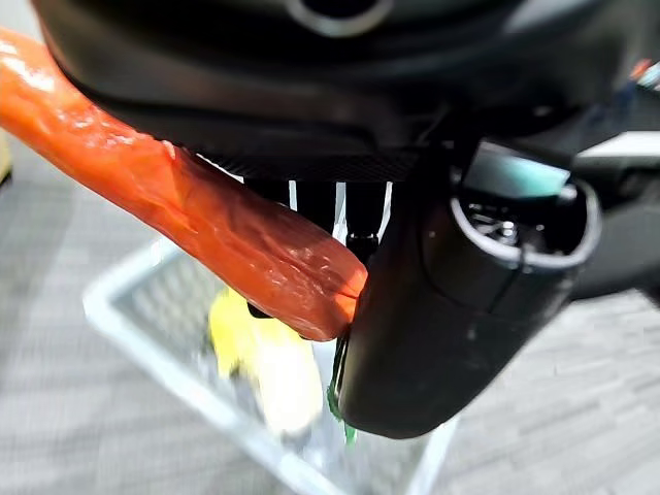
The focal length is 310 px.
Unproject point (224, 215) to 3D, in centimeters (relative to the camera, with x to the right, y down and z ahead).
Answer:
(-3.2, -1.2, 8.1)

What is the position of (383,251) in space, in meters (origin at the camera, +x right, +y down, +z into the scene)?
(0.008, -0.002, 0.064)

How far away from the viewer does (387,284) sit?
0.199ft

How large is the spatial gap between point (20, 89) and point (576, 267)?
0.428ft

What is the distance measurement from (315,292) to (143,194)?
0.166 ft

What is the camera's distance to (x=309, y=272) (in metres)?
0.085

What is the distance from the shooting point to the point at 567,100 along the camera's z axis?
1.82 inches

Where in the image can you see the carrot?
[195, 217]

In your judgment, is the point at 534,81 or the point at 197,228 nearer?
the point at 534,81

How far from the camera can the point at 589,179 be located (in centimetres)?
18.0

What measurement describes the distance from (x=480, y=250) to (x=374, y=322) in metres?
0.029

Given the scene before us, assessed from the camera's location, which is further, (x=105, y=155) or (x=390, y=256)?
(x=105, y=155)

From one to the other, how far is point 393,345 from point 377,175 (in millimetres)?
40

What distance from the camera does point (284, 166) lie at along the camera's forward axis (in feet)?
0.242

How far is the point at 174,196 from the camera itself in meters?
0.080

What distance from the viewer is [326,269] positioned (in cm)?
8.6

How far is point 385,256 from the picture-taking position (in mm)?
62

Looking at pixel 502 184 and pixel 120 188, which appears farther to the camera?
pixel 120 188
